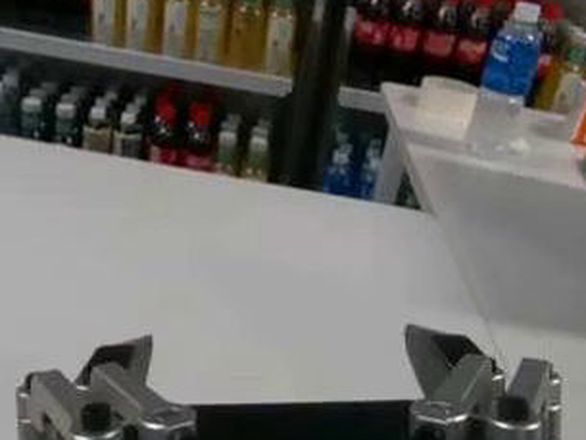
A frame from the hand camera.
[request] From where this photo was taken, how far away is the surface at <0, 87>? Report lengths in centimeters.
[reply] approx. 132.6 cm
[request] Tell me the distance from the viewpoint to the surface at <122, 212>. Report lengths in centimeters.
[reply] approx. 54.2 cm
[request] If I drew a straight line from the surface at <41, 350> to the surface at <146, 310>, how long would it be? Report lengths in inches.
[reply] approx. 3.0 in
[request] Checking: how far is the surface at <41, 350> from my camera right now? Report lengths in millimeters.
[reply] approx. 377 mm
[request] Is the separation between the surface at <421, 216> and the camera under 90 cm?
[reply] yes
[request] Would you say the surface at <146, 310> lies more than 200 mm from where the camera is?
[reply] yes
